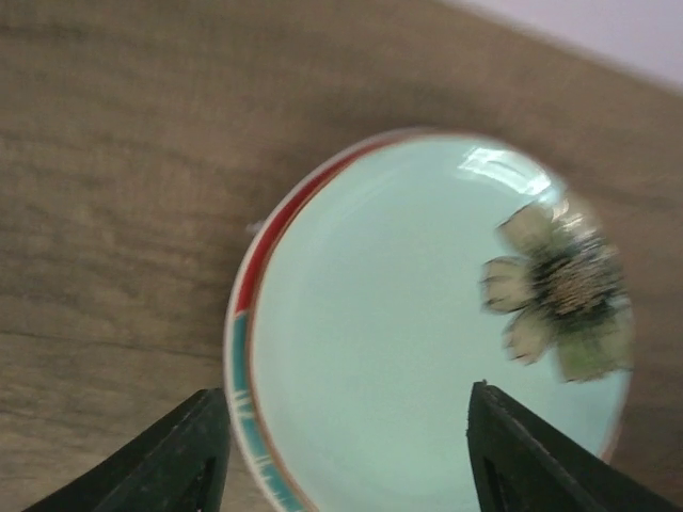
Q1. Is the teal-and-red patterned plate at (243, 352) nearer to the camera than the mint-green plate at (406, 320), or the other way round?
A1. teal-and-red patterned plate

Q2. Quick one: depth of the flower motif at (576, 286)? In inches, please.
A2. 8.8

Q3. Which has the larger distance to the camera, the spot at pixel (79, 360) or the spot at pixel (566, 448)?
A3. spot at pixel (79, 360)

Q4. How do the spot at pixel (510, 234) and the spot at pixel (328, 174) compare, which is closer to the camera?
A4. spot at pixel (328, 174)

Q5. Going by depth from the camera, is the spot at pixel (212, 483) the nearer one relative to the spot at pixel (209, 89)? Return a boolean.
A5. True

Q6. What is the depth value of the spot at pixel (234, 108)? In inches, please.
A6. 8.4

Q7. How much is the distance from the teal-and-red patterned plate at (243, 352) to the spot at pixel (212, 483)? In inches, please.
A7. 3.7

